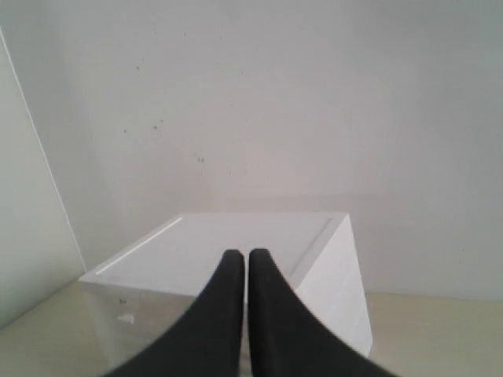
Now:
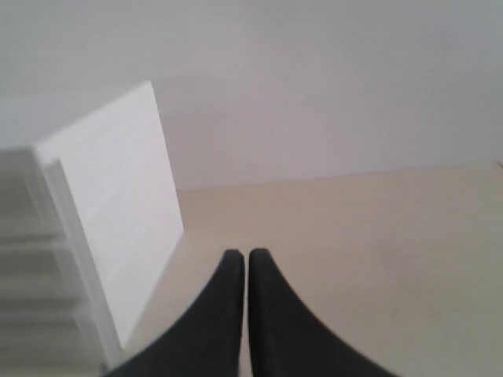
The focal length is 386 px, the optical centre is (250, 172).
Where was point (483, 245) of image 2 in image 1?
out of view
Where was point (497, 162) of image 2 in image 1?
out of view
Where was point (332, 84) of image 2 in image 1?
out of view
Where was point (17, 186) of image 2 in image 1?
hidden
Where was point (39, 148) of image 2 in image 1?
hidden
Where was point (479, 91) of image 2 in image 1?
out of view
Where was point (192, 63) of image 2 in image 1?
[379, 193]
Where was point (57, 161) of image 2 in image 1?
hidden
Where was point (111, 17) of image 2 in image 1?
[312, 156]
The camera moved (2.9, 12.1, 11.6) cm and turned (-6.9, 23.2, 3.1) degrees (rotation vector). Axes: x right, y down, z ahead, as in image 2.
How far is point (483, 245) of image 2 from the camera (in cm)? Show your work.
Match in image 1: out of view, so can't triangulate
Depth ≈ 47.6 cm
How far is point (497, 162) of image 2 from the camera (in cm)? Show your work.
Match in image 1: out of view, so can't triangulate
Depth ≈ 68.8 cm
